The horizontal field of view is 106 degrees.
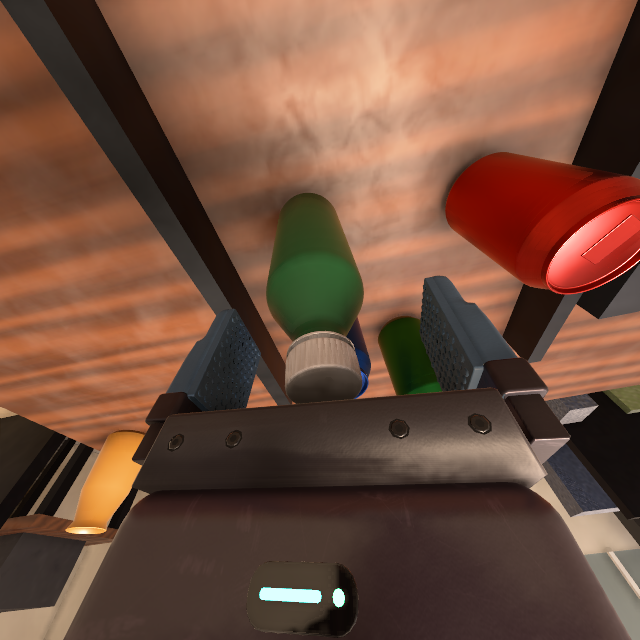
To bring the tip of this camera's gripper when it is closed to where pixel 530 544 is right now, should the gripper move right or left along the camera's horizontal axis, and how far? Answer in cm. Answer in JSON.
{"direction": "right", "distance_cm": 2.9}

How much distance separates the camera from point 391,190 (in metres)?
0.21

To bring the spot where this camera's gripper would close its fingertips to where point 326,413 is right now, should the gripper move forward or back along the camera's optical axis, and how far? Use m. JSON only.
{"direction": "back", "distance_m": 0.067}

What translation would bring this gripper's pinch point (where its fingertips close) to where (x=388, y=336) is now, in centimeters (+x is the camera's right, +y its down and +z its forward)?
(7.8, 2.0, 16.3)

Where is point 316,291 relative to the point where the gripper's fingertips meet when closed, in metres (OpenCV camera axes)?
(-0.007, -0.014, -0.022)

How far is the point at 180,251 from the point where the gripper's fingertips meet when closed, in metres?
0.14

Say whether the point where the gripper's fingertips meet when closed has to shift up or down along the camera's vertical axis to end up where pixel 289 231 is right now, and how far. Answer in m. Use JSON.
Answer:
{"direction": "up", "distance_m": 0.056}

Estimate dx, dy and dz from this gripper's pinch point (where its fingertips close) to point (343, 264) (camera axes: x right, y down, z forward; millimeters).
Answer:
(6, -28, -11)

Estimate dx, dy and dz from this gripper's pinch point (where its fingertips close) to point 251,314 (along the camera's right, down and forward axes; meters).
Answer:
(-0.083, -0.007, 0.138)

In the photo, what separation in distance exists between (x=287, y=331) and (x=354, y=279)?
4.3 centimetres

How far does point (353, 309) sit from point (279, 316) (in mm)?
37

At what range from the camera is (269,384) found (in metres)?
0.31

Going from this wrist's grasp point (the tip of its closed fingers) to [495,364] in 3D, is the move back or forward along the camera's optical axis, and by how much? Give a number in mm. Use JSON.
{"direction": "back", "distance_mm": 61}

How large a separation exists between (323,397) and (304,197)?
16.5 cm

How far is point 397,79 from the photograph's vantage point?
0.17 meters

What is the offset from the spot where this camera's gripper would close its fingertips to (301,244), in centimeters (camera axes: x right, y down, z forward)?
(-1.6, -4.1, -0.4)

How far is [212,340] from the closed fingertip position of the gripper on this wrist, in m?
0.06

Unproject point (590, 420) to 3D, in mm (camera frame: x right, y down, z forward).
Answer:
(1103, 410, 977)

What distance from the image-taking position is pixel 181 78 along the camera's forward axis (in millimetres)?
159

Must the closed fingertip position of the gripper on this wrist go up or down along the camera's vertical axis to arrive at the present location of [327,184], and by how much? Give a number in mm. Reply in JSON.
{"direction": "up", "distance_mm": 117}
